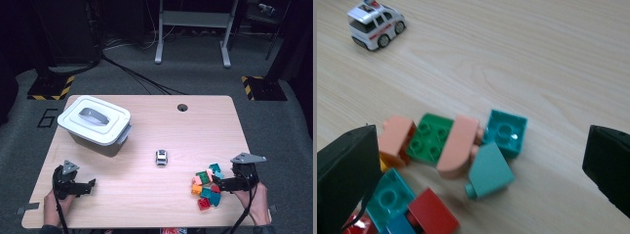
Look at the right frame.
1. What's the z-distance of pixel (457, 202) from the camera?
17.0 cm
2. Which lies at a shorter distance from the camera: pixel (496, 196) or the small white toy car located at (375, 23)?
Pixel (496, 196)
3. I'd like the distance from the camera to the green brick located at (432, 137).
17.5 cm
4. What's the depth of pixel (359, 25) in this frame?
22.7 cm
5. From this vantage point, how far off is pixel (628, 23)?
27.6 cm
